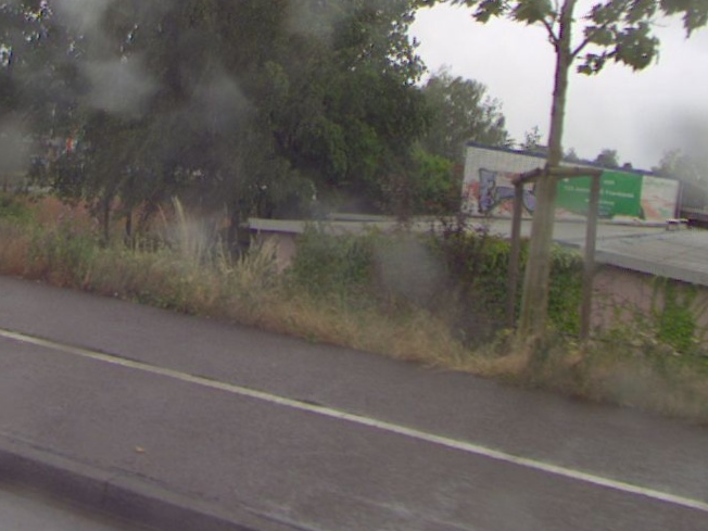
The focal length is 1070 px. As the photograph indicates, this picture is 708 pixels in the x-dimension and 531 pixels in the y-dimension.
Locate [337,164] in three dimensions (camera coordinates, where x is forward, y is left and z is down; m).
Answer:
(49.85, 0.88, -4.47)

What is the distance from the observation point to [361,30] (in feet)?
175

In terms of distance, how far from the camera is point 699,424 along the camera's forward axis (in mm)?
7772

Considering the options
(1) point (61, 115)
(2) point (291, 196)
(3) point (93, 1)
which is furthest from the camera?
(2) point (291, 196)

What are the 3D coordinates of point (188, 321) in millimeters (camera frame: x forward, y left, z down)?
(8814, 1368, 451)

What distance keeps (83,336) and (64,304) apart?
1212 millimetres

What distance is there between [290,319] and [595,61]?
137 inches

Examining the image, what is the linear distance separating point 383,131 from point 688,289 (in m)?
41.5

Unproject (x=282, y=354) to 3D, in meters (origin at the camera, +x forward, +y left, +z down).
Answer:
(8.07, 0.55, 0.64)

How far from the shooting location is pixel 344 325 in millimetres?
8800

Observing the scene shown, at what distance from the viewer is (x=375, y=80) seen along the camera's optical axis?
50824 mm

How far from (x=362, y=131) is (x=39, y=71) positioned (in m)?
16.7

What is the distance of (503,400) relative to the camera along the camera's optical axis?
7614mm

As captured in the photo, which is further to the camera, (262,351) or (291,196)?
(291,196)

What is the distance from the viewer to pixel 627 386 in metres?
7.93

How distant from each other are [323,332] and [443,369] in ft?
3.55

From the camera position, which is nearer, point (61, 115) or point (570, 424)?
point (570, 424)

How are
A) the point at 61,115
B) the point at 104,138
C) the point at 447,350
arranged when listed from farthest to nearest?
1. the point at 61,115
2. the point at 104,138
3. the point at 447,350

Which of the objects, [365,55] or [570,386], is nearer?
[570,386]

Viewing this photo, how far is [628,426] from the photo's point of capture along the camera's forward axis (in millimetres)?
7510

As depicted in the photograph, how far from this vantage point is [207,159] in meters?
41.2

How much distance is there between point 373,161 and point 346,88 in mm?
3593

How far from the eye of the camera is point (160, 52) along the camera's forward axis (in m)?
35.5
